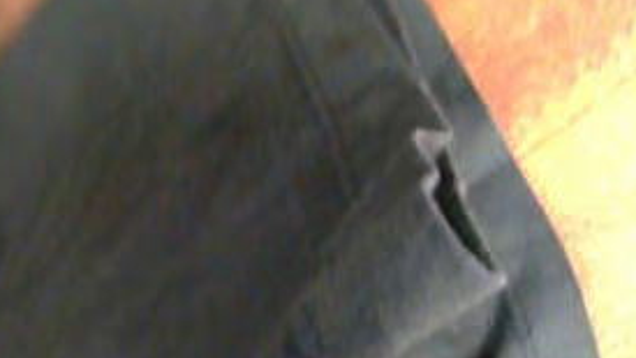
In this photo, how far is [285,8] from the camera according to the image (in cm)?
28.1

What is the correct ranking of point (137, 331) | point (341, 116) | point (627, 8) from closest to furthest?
1. point (627, 8)
2. point (341, 116)
3. point (137, 331)

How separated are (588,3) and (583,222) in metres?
0.07

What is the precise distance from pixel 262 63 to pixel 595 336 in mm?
150

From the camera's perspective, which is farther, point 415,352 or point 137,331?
point 137,331

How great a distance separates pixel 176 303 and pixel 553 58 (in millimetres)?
166

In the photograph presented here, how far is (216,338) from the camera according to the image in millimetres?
294

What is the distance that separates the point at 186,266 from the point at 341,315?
6.5 centimetres

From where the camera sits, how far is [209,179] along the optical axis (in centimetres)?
29.1

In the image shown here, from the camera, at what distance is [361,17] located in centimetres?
27.4

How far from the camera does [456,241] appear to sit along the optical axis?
0.876 ft

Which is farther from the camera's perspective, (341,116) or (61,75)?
(61,75)

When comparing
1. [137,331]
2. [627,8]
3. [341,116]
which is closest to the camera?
[627,8]

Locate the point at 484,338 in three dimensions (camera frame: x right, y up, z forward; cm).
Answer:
(5.7, -5.6, 26.9)

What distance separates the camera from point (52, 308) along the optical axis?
1.022 feet

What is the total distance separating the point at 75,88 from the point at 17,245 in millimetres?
74

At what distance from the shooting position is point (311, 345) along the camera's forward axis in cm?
28.1

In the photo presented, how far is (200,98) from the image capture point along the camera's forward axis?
29.1 centimetres

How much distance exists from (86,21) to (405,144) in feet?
0.46

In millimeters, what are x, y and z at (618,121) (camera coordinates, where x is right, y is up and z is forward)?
(97, 19, 258)

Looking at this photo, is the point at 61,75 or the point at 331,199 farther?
the point at 61,75

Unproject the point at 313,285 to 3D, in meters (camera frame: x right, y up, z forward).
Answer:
(-0.003, -0.040, 0.281)

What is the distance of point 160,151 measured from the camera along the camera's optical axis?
295 mm
